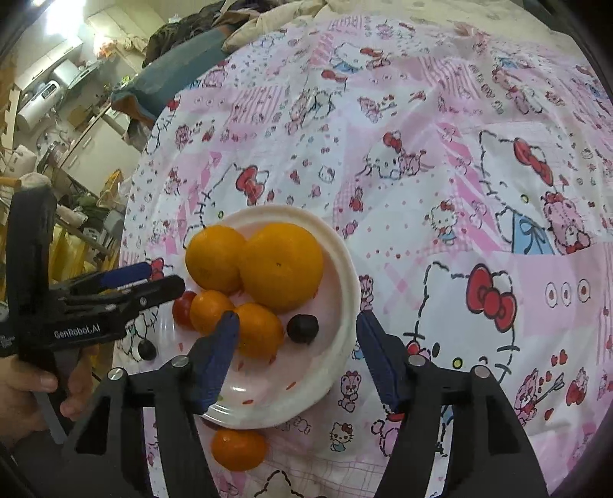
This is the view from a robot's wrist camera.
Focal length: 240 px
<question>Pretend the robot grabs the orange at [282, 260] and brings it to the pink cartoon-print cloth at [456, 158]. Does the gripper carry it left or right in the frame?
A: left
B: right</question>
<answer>B</answer>
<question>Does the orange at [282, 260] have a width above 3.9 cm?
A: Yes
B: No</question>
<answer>A</answer>
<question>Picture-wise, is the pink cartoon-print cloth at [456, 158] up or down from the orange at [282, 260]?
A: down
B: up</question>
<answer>B</answer>
